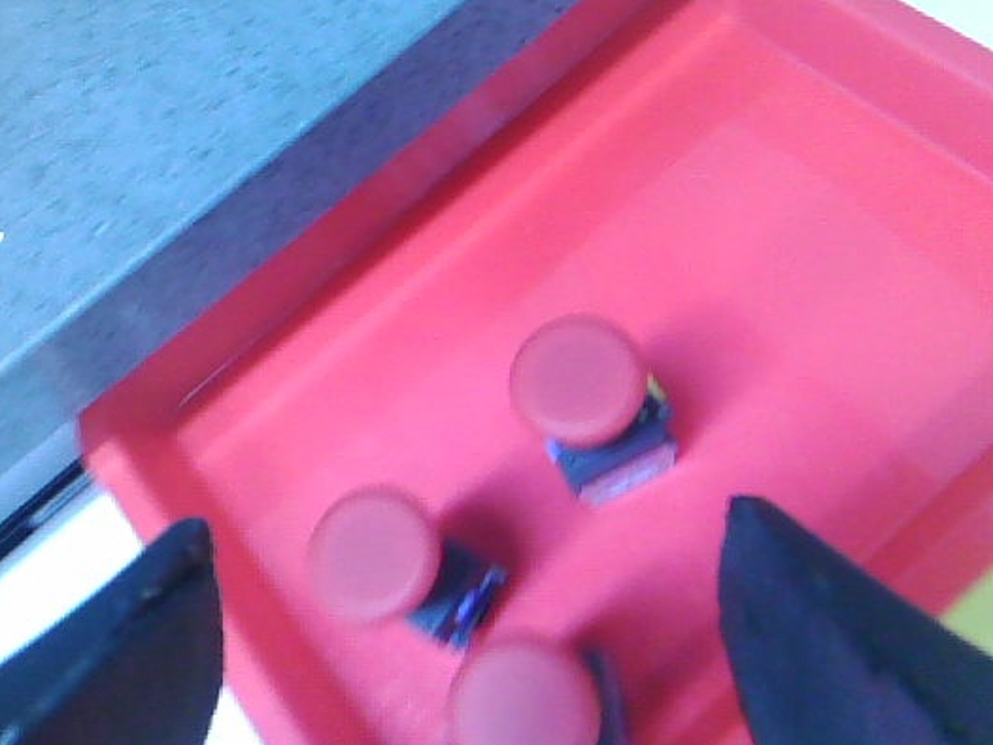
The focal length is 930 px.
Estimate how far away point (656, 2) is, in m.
0.38
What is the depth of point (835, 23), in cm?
33.6
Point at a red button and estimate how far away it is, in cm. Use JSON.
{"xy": [580, 374], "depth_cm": 25.6}
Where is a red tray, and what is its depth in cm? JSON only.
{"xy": [773, 172], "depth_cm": 34.6}
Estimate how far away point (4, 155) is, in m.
0.33
